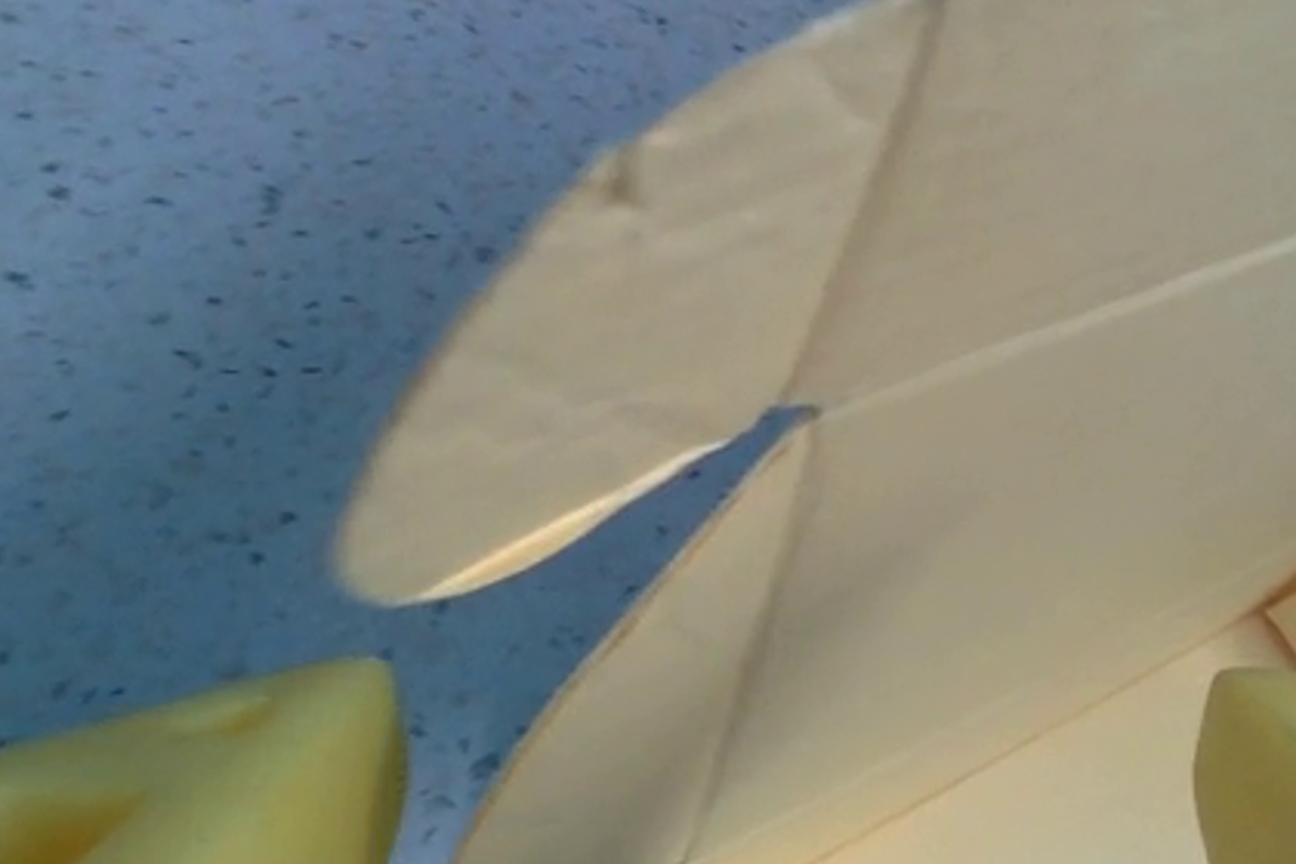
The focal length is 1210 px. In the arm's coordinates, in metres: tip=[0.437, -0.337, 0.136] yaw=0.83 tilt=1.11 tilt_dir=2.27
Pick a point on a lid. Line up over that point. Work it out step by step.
Lid: pixel (1186, 260)
Going straight down, the gripper lands at: (706, 838)
Gap right in the image ≈ 0.025 m
Gap up in the image ≈ 0.031 m
Image right, in the arm's axes = (cos(yaw), sin(yaw)) = (cos(0.83), sin(0.83)) = (0.675, 0.738)
Image up, in the arm's axes = (-sin(yaw), cos(yaw)) = (-0.738, 0.675)
Move = gap right · image right + gap up · image up = 0.025 · (0.675, 0.738) + 0.031 · (-0.738, 0.675) = (-0.006, 0.039) m
Target = tip + move = (0.437, -0.337) + (-0.006, 0.039) = (0.431, -0.298) m
Length of the move = √((-0.006)² + 0.039²) = 0.039 m
Lined up already (within 0.02 m)? 0.039 ≥ 0.02, so no
